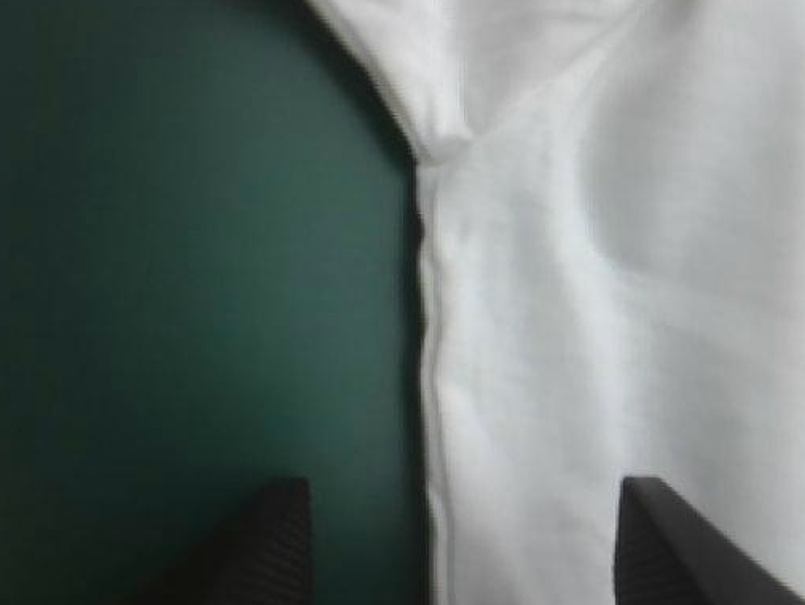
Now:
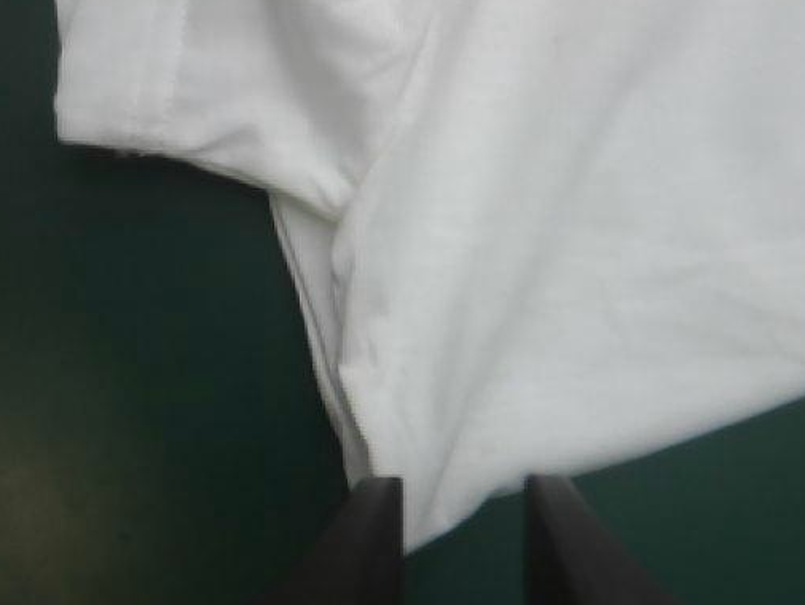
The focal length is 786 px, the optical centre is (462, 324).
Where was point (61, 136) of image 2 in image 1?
out of view
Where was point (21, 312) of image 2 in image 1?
out of view
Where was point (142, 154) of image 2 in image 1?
out of view
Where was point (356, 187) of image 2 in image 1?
moved
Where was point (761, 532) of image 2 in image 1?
out of view
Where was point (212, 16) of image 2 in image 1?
out of view
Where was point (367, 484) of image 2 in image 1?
on the gripper
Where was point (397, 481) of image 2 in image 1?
on the gripper
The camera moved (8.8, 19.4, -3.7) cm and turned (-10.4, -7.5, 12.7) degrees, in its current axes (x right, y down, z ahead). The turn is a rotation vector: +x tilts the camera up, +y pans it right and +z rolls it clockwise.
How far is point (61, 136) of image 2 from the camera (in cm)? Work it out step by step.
In image 1: out of view, so can't triangulate
Estimated depth ≈ 16.2 cm
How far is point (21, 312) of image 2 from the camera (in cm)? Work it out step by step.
In image 1: out of view, so can't triangulate
Estimated depth ≈ 17.1 cm
